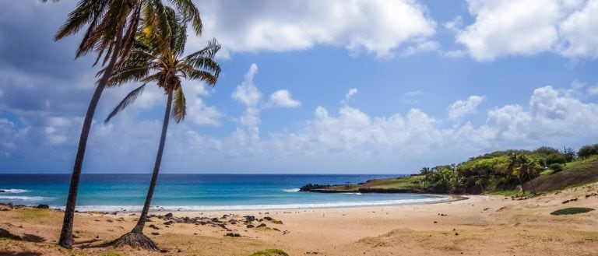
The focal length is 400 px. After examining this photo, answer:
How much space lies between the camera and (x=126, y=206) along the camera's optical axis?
49.2m

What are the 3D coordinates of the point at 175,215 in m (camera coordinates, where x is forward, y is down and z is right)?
(33.28, 7.34, -10.30)

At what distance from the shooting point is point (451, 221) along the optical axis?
29.5 meters

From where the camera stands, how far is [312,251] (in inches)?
650

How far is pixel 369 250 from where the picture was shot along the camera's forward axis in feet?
50.0

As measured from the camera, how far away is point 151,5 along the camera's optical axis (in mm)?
14008

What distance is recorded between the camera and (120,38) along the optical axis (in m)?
13.4

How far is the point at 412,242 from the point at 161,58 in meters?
12.5

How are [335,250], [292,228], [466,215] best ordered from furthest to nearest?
1. [466,215]
2. [292,228]
3. [335,250]

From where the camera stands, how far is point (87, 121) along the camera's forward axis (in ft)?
42.6

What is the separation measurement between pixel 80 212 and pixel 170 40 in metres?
15.6

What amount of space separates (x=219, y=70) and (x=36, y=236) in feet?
32.1

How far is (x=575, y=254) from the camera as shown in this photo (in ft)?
39.3

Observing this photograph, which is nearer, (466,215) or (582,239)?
(582,239)

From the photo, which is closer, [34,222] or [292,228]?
[34,222]

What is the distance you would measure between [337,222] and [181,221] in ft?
38.1

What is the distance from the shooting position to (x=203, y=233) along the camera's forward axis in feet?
67.9

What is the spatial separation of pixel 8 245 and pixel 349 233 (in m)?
17.1

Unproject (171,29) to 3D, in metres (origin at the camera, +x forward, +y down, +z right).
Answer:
(15.93, -3.95, -5.09)

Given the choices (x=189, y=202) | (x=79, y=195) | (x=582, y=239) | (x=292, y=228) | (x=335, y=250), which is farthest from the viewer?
(x=79, y=195)

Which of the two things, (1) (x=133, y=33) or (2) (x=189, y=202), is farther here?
(2) (x=189, y=202)

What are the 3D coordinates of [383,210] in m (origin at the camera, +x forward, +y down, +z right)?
(41.97, 8.69, 8.89)

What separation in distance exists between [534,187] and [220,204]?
43.8 m
